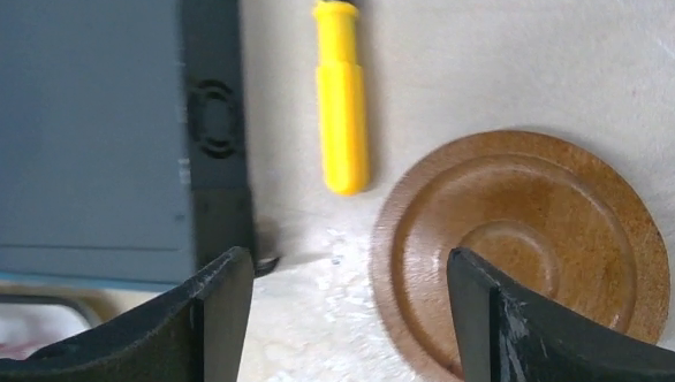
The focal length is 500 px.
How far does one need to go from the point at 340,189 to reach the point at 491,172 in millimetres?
63

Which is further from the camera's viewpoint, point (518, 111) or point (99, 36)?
point (99, 36)

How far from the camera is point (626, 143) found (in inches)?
6.80

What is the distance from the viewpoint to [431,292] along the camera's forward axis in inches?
7.94

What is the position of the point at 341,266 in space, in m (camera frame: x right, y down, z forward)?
(0.002, 0.035, 0.232)

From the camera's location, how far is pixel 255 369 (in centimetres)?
25.9

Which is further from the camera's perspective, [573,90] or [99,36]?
[99,36]

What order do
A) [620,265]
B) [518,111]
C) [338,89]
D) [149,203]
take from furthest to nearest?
1. [149,203]
2. [338,89]
3. [518,111]
4. [620,265]

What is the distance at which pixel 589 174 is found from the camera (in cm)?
17.0

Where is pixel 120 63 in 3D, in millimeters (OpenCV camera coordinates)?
(-102, -60, 239)

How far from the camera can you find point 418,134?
0.211 metres

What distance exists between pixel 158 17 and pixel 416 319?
0.566ft

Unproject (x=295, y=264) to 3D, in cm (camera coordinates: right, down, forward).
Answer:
(-2.0, 3.6, 24.5)

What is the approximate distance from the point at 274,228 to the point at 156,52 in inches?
3.84

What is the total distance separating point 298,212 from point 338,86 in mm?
65

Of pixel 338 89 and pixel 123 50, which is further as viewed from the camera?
pixel 123 50

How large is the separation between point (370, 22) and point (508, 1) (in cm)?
5.9

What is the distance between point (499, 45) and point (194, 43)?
0.132 metres

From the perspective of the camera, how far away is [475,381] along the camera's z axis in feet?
0.379

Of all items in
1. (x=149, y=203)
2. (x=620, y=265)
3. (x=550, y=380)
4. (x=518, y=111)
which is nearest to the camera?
(x=550, y=380)

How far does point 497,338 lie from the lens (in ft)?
0.321

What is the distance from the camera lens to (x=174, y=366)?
0.087 m

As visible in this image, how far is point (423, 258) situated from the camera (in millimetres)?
203
